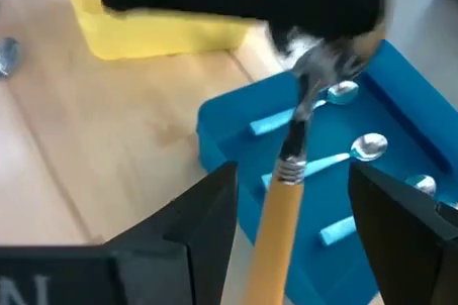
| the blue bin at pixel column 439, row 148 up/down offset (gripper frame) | 4.2 inches down |
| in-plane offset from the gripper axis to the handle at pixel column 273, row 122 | 0.3 inches left, 2.6 inches down |
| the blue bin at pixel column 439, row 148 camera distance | 14.9 inches |
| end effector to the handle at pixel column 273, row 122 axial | 8.8 inches |
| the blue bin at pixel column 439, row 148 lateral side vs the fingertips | right |
